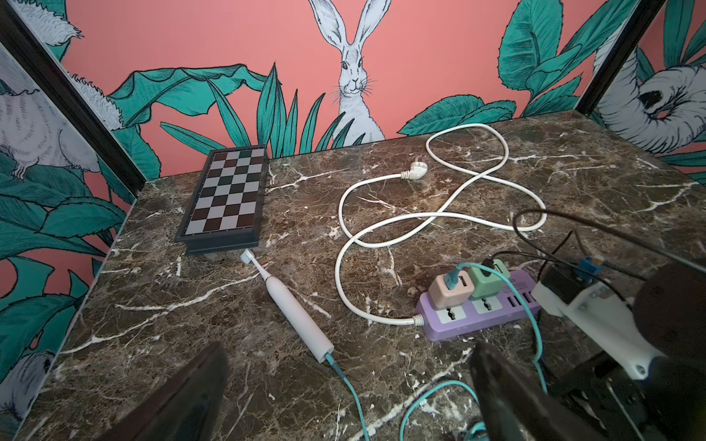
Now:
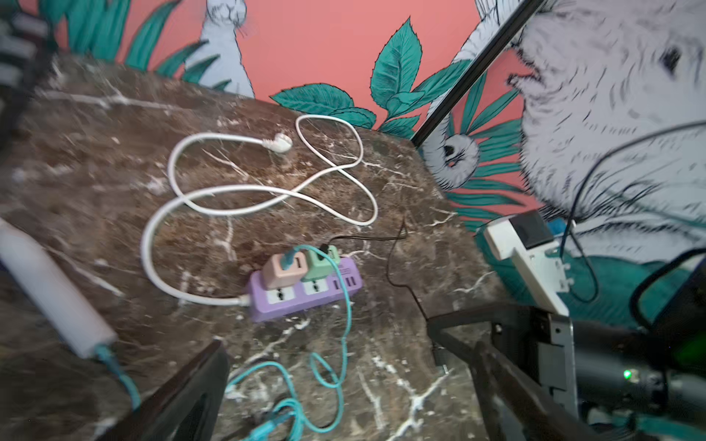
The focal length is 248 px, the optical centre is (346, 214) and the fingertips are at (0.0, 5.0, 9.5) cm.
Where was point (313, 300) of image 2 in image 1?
[487, 319]
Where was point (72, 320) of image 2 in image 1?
[310, 334]
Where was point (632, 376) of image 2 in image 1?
out of view
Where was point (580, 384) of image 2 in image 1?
out of view
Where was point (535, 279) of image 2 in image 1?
out of view
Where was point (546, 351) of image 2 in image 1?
out of view
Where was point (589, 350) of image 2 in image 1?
out of view
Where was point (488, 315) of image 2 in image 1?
out of view
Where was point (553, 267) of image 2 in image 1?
out of view
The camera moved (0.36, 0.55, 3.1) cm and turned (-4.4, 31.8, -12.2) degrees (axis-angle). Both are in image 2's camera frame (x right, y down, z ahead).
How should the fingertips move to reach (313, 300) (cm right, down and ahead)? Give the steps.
Match in image 1: (487, 319)
Lens distortion: small
Without the rotation = (487, 319) rotated by (4.4, -31.8, 12.2) degrees = (317, 297)
Parallax in x = 317 - 313 = 4 px, too small to triangulate
Depth ≈ 31.8 cm
Right of the camera ≈ -4.3 cm
Down from the camera ≈ 10.4 cm
Offset = (right, down, depth) - fingertips = (-4.3, 10.4, 31.8) - (0.0, 5.0, 9.5) = (-4.3, 5.4, 22.3) cm
Between the fingers? no
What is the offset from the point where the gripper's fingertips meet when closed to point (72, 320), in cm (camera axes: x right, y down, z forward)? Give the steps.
Match in image 1: (310, 334)
Lens distortion: small
Without the rotation = (310, 334) rotated by (4.4, -31.8, 12.2) degrees = (110, 315)
Parallax in x = 110 - 72 = 38 px
Pixels from centre = 110 - 346 = -236 px
Depth = (focal length · move right - pixels from centre · move ahead) / parallax = (248 · 0.36 - (-236) · 3.1) / 38 = (89.28 - (-731.6)) / 38 = 820.88 / 38 = 21.6 cm
Right of the camera ≈ -23.9 cm
Down from the camera ≈ 8.7 cm
Offset = (right, down, depth) - fingertips = (-23.9, 8.7, 21.6) - (0.0, 5.0, 9.5) = (-23.9, 3.7, 12.1) cm
Between the fingers? no
